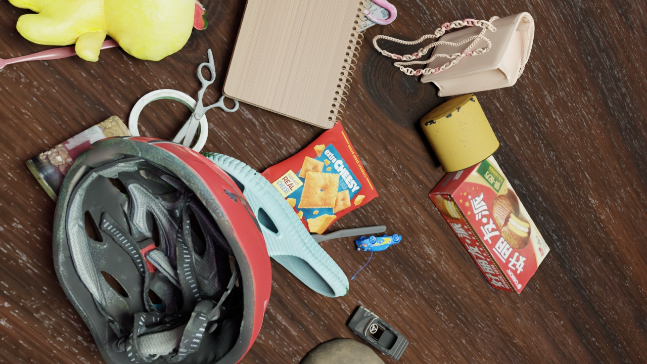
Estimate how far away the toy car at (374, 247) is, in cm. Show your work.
Edge pixels: (351, 277), (401, 236)
Real size ≈ 10.0 cm
Apparent size = √((401 − 351)² + (277 − 236)²) = 65 px
Focal length ≈ 460 px
Distance from the camera = focal length × real size ÷ apparent size = 460 × 10.0 ÷ 65 = 70.8 cm
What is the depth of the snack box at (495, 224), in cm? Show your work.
Edge pixels: (446, 173), (524, 286)
Real size ≈ 24.1 cm
Apparent size = √((524 − 446)² + (286 − 173)²) = 137 px
Distance from the camera = focal length × real size ÷ apparent size = 460 × 24.1 ÷ 137 = 80.9 cm
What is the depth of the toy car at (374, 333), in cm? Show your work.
Edge pixels: (352, 314), (403, 351)
Real size ≈ 9.5 cm
Apparent size = √((403 − 352)² + (351 − 314)²) = 63 px
Distance from the camera = focal length × real size ÷ apparent size = 460 × 9.5 ÷ 63 = 69.4 cm
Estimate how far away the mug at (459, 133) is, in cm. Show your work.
Edge pixels: (443, 102), (475, 164)
Real size ≈ 11.4 cm
Apparent size = √((475 − 443)² + (164 − 102)²) = 70 px
Distance from the camera = focal length × real size ÷ apparent size = 460 × 11.4 ÷ 70 = 74.9 cm
